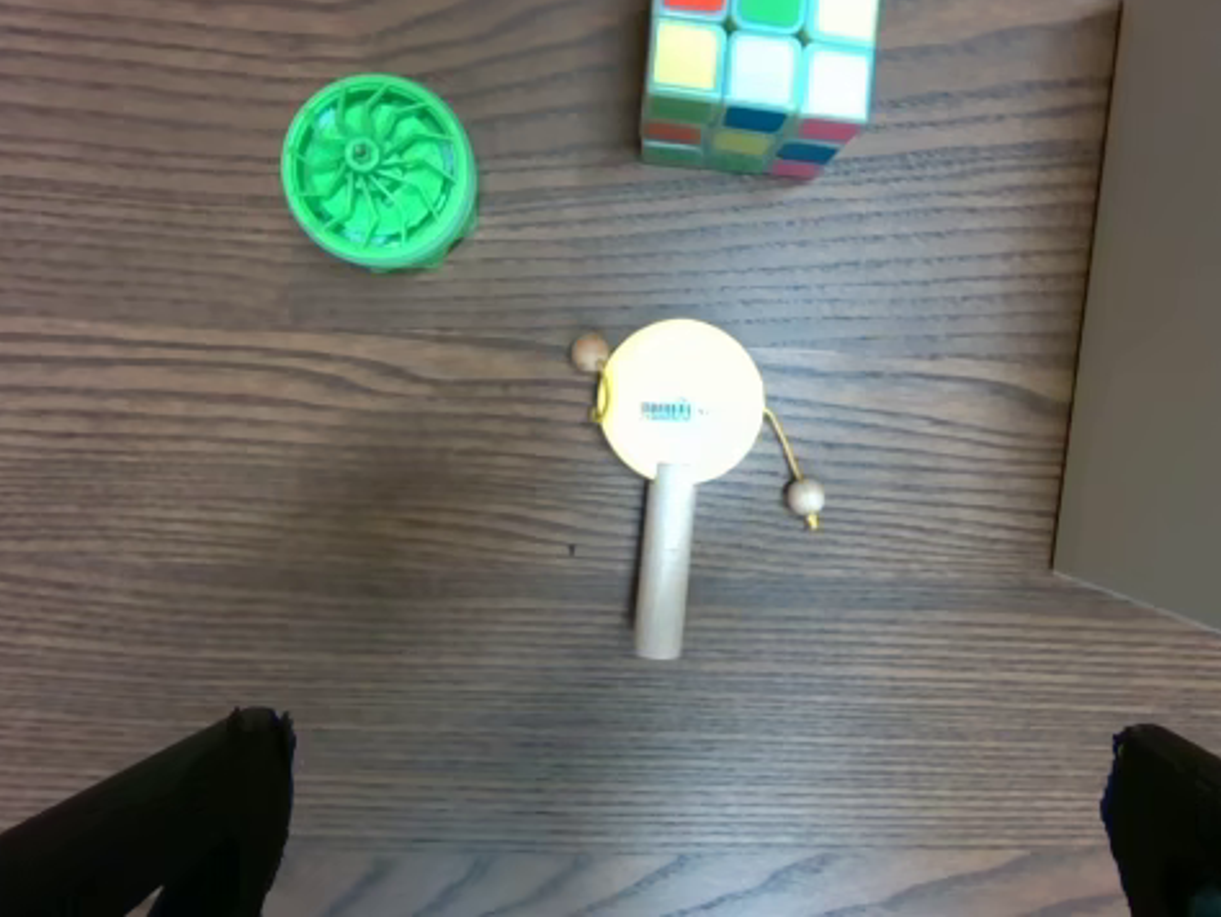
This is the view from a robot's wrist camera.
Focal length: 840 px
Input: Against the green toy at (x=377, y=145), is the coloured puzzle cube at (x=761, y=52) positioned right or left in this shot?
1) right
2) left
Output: 1)
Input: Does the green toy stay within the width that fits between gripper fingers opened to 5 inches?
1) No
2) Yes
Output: 2)
